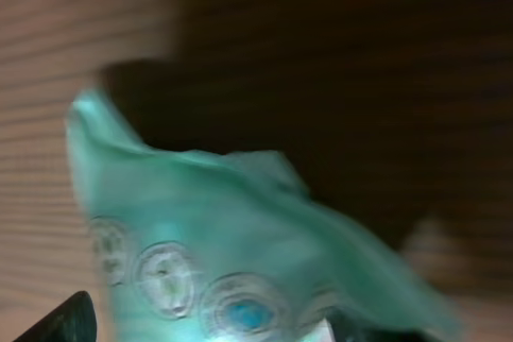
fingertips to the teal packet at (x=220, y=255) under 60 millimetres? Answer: Yep.
